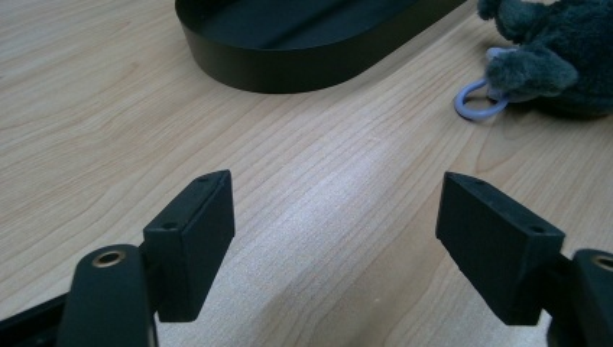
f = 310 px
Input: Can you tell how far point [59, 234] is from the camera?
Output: Approximately 14.4 centimeters.
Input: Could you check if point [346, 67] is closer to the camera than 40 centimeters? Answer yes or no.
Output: Yes
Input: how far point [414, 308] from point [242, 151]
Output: Straight line: 11.2 centimeters.
